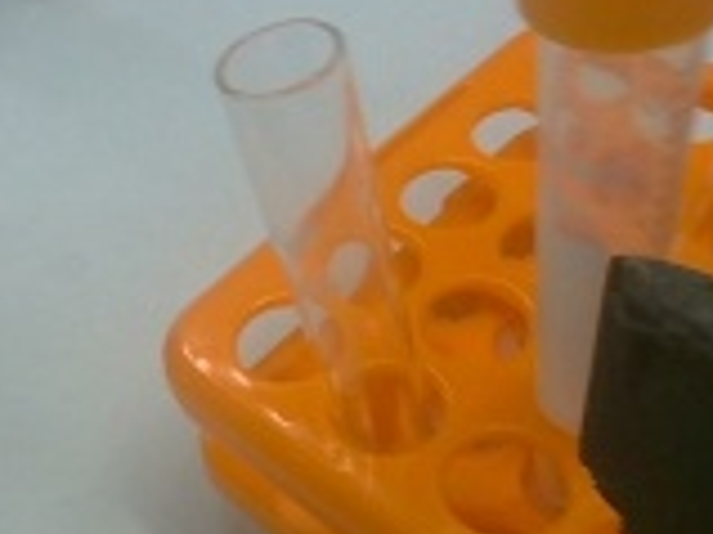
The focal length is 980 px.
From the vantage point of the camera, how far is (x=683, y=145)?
0.114m

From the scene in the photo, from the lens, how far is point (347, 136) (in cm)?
11.6

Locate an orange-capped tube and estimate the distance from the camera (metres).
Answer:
(634, 65), 0.101 metres

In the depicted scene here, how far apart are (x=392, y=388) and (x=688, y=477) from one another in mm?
66

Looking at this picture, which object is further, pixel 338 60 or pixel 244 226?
pixel 244 226

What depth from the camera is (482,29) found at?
311mm

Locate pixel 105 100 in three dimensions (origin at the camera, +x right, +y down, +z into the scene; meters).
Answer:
(-0.079, -0.052, 0.301)

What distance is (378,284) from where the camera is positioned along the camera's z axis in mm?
137

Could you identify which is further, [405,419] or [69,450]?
[69,450]

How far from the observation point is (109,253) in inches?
10.02

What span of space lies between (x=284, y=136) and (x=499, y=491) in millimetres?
68

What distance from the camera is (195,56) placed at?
0.313 meters

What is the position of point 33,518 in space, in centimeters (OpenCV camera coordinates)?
(-7.0, 5.4, 20.1)

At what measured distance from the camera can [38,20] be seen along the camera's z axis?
335 millimetres

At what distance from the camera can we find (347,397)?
152 mm

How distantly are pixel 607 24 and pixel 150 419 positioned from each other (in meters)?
0.151

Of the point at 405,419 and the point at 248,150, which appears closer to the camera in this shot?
the point at 248,150

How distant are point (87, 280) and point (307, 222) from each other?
0.141 meters

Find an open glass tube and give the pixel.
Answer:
(320, 217)
